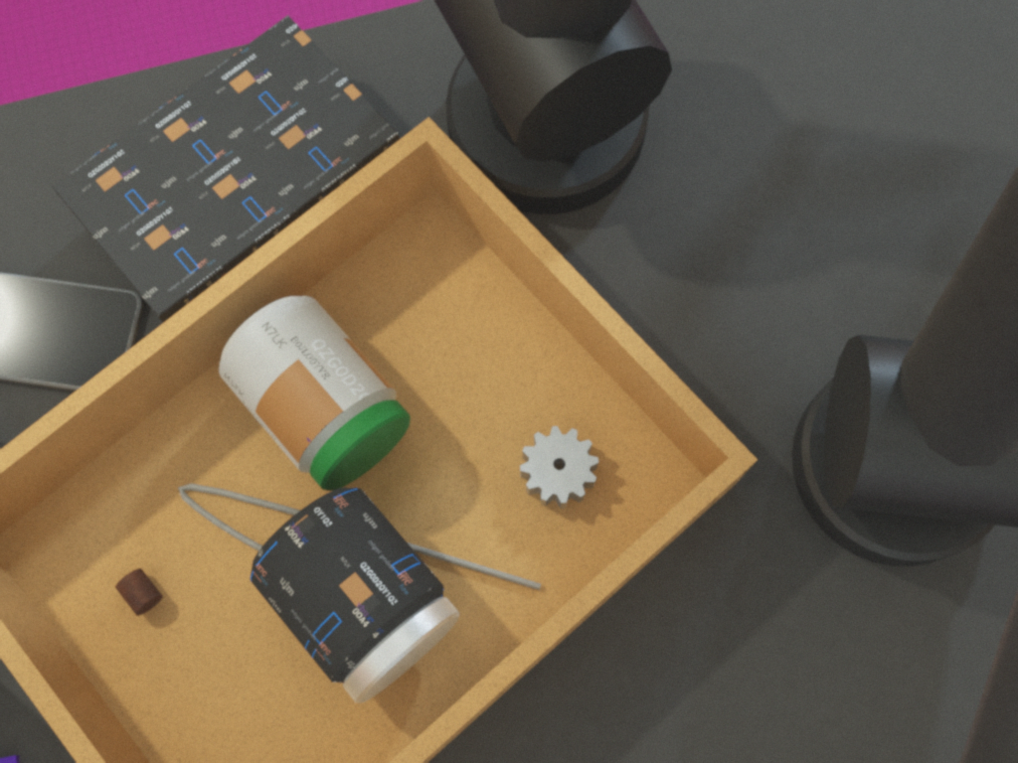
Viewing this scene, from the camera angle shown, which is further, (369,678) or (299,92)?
(299,92)

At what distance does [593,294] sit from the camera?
0.708 m

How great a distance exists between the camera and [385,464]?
75.3cm

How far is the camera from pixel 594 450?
0.754 m

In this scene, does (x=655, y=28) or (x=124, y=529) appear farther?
(x=655, y=28)

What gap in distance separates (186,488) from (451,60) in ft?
1.175

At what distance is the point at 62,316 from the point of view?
0.779 metres

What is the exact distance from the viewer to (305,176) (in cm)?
74.3

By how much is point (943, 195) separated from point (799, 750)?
0.390m

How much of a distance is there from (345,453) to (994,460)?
361 mm

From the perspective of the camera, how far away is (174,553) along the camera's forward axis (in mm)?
738

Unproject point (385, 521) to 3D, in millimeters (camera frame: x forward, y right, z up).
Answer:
(683, -73, -83)

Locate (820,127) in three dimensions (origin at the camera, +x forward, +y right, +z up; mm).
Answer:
(820, 221, 181)

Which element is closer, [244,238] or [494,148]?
[244,238]

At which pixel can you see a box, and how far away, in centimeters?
(225, 166), 74.6 centimeters

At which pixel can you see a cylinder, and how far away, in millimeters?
(138, 591), 713 millimeters

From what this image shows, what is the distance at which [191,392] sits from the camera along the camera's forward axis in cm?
76.8

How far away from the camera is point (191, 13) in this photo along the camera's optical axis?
67.04 inches

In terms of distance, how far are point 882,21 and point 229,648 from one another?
63.3 centimetres
